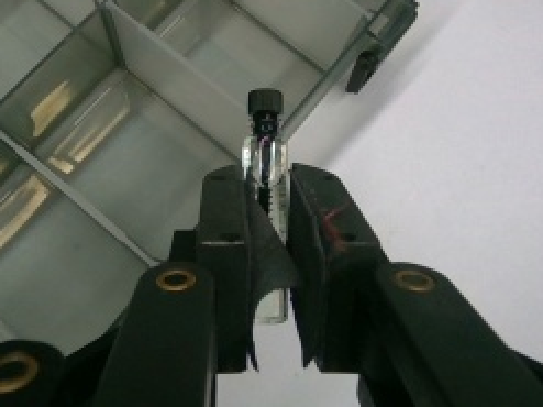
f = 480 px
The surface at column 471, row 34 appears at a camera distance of 20.1cm.
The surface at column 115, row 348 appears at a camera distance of 5.7cm.
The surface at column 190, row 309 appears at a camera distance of 6.5cm.
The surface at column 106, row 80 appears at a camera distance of 16.8cm.
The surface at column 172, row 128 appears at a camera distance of 17.0cm.
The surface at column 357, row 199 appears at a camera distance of 17.9cm.
